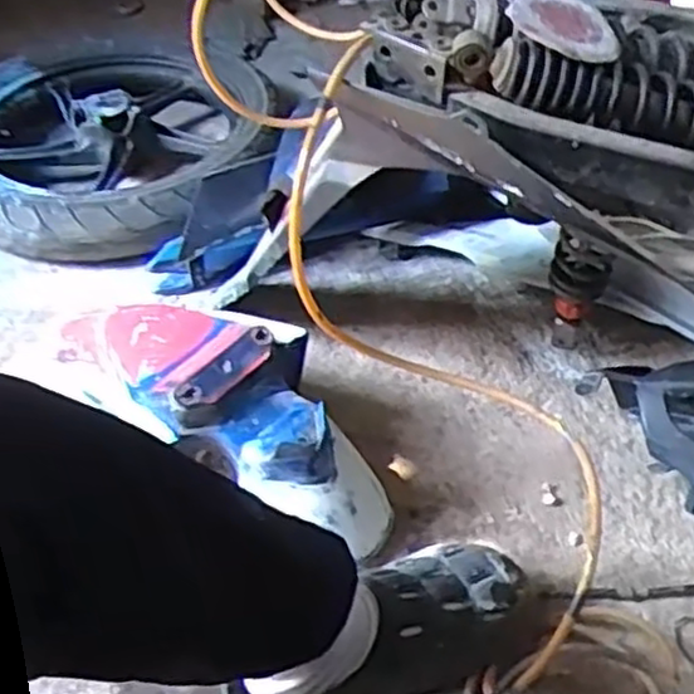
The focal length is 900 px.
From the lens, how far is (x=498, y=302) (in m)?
1.082

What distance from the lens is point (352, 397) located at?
958mm

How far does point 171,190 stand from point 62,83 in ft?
1.205

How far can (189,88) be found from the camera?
4.317 feet

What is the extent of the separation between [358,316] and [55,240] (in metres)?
0.372

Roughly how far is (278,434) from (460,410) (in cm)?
24.5

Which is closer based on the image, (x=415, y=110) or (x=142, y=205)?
(x=415, y=110)

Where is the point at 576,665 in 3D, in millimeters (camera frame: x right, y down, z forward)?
(192, 267, 748)

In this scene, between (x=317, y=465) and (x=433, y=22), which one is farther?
(x=317, y=465)

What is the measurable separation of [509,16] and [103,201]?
1.950 ft

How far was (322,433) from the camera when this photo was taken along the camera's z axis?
0.780 m

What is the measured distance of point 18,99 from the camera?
124.6 centimetres

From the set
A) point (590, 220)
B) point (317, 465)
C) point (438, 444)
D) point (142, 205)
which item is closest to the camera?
point (590, 220)

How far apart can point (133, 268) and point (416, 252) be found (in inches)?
13.40

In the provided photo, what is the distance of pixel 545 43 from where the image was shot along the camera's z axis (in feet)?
2.015

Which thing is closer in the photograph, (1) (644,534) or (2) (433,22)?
(2) (433,22)

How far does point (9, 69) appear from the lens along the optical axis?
125.0cm

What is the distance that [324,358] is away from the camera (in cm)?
98.7

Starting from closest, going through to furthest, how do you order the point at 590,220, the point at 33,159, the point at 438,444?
1. the point at 590,220
2. the point at 438,444
3. the point at 33,159

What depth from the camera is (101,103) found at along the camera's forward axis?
3.863 ft

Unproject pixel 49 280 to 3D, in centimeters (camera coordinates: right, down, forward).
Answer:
(-35.9, -8.0, 109.7)

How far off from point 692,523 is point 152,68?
0.958 m

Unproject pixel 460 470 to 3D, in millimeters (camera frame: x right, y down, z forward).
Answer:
(114, 124, 896)
